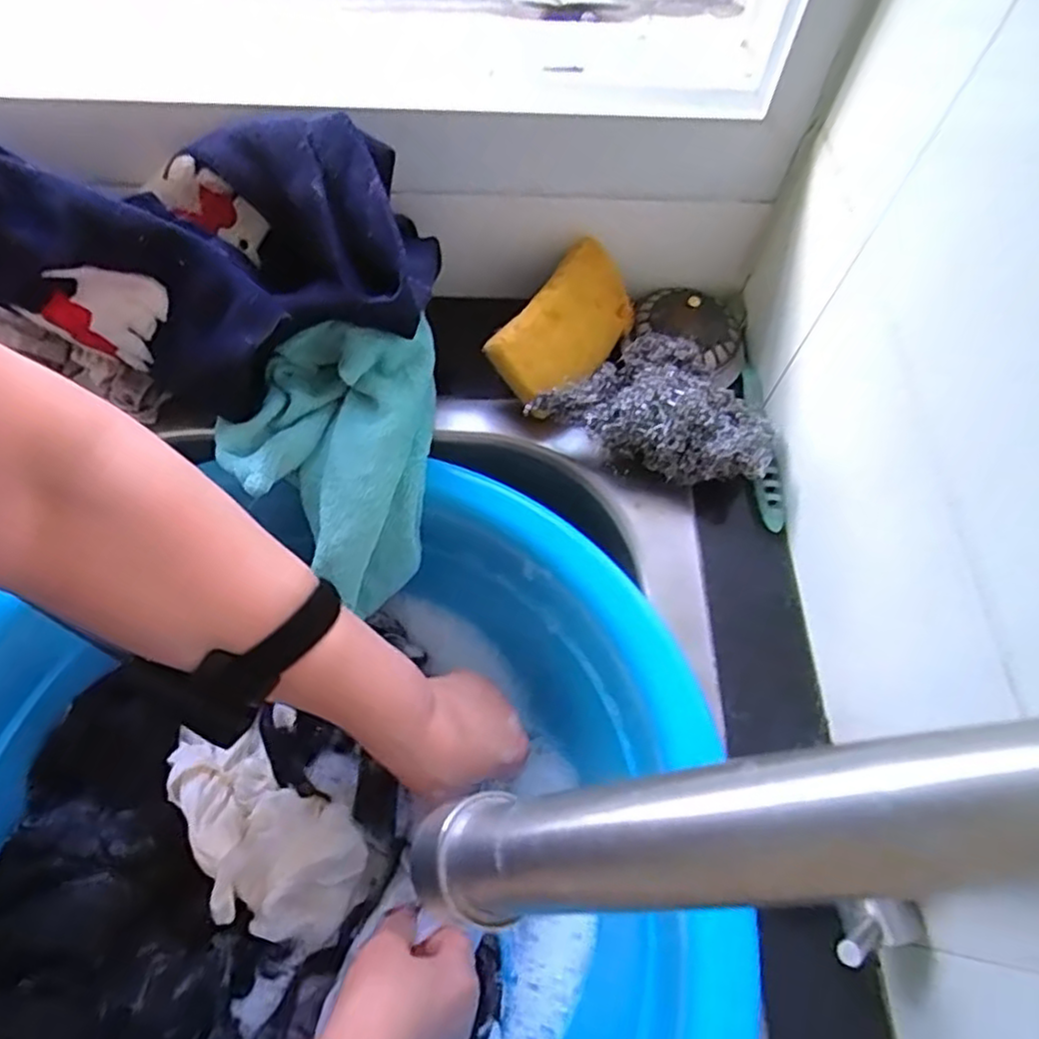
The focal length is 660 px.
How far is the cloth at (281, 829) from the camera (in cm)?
41.9
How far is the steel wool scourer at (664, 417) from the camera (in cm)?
41.8
